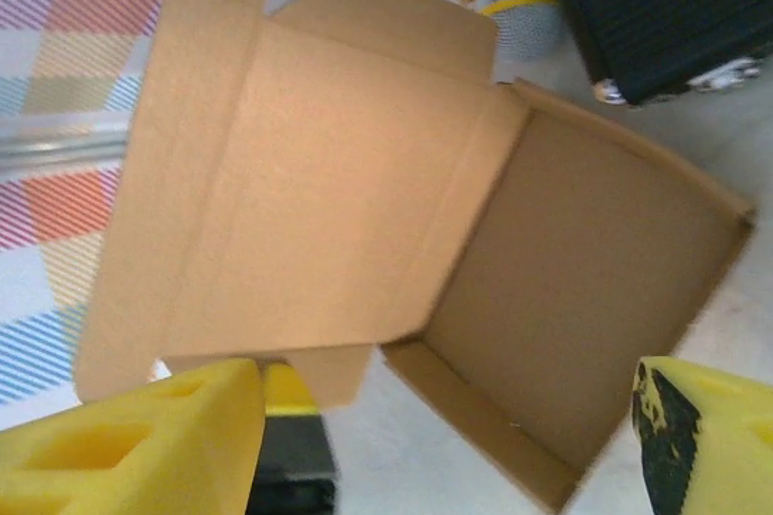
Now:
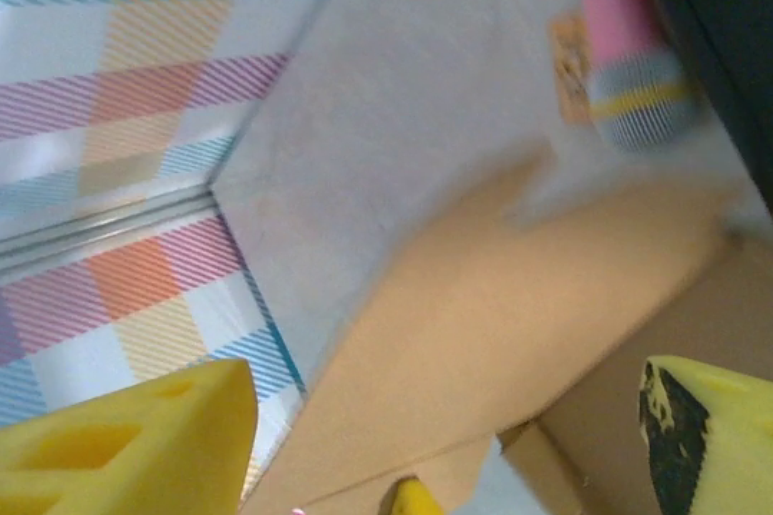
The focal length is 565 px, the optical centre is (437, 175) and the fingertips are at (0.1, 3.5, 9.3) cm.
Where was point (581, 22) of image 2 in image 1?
out of view
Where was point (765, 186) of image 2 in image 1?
[590, 65]
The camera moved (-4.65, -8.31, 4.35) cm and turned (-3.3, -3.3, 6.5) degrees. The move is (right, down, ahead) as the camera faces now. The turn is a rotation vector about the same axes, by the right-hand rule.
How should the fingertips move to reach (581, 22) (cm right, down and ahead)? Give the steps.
Match in image 1: out of view, so can't triangulate
Depth: about 30.6 cm
Right of the camera = (x - centre x) * depth / focal length = (581 - 437) * 30.6 / 565 = 7.8 cm
Down from the camera = (y - centre y) * depth / focal length = (22 - 175) * 30.6 / 565 = -8.3 cm
Offset = (right, down, depth) - fingertips = (7.8, -8.3, 30.6) - (0.1, 3.5, 9.3) = (7.7, -11.8, 21.3) cm
Between the fingers? no
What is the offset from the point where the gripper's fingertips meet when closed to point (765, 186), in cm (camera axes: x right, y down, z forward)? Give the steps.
Match in image 1: (590, 65)
Lens distortion: small
Corrected for the turn = (590, 65) rotated by (3.3, 3.3, -6.5) degrees = (612, 10)
Parallax in y = 10 - 186 = -176 px
Pixels from centre = 10 - 175 = -165 px
Depth = (focal length * move down - pixels from centre * move ahead) / parallax = (565 * (-8.31) - (-165) * 4.35) / (-176) = (-4695.15 - (-717.75)) / (-176) = -3977.4 / (-176) = 22.6 cm
Right of the camera: about 13.3 cm
Down from the camera: about 0.5 cm
Offset = (right, down, depth) - fingertips = (13.3, 0.5, 22.6) - (0.1, 3.5, 9.3) = (13.2, -3.0, 13.3) cm
Between the fingers? no
